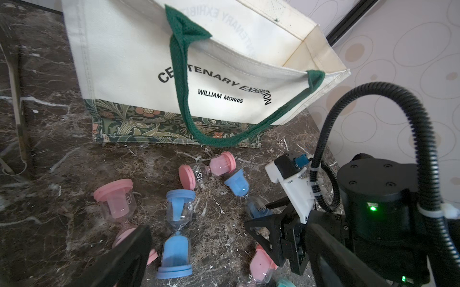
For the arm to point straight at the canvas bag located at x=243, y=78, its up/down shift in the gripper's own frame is 6.4cm up.
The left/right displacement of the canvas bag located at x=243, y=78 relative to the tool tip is 2.0cm right.
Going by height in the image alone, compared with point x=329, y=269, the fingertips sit higher.
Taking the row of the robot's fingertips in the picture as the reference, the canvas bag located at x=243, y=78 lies above it.
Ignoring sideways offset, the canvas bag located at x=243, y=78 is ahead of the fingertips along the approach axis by 15.4cm.
